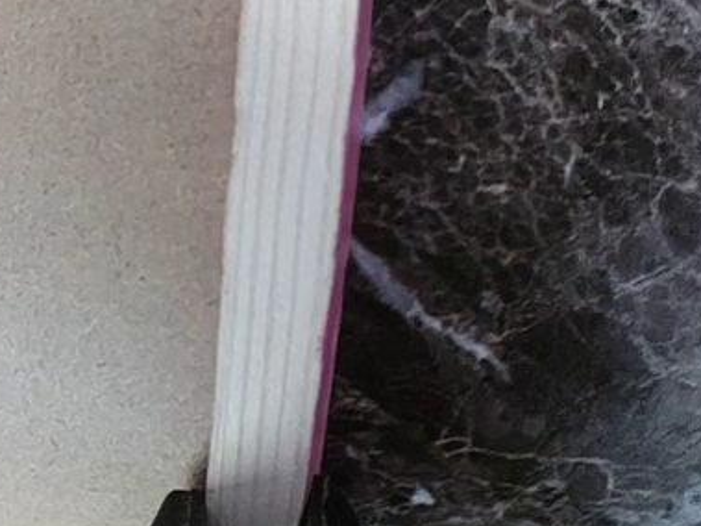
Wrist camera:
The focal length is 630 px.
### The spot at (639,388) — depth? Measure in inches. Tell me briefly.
Around 3.8 inches.

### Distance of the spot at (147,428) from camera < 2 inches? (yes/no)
No.

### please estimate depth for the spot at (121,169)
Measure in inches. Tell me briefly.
The depth is 3.5 inches.

